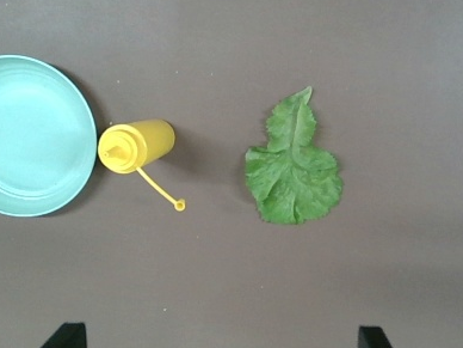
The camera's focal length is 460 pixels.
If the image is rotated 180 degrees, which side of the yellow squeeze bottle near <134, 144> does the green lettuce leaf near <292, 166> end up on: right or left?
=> Left
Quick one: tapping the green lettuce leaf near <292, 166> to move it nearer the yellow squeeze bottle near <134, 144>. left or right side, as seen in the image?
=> Right
